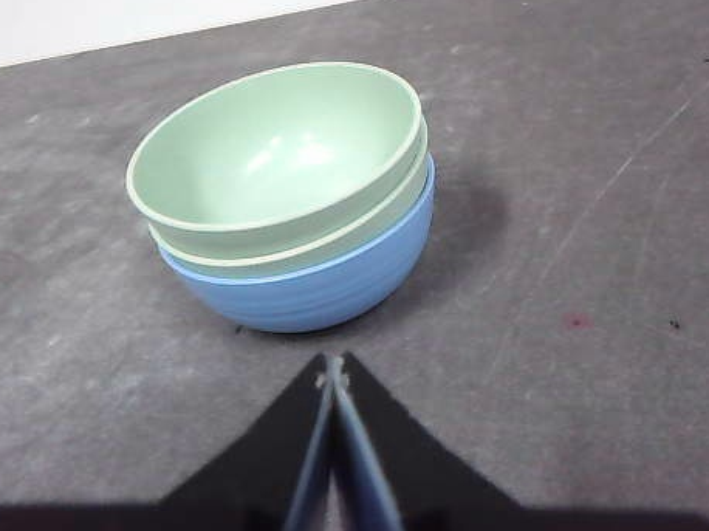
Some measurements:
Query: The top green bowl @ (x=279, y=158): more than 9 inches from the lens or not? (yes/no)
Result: yes
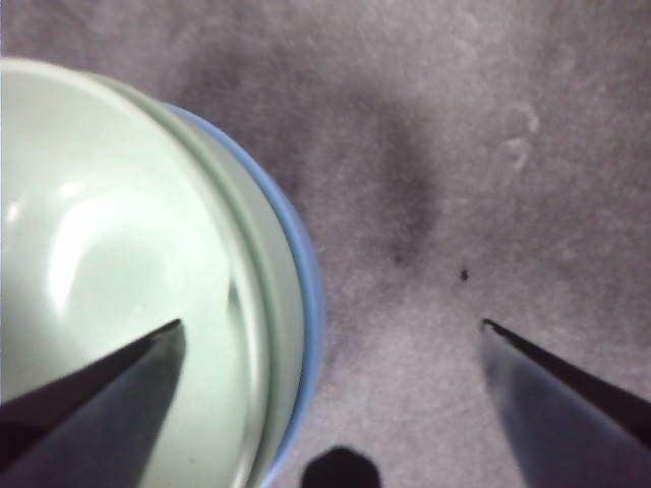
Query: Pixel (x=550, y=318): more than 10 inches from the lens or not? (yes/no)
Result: no
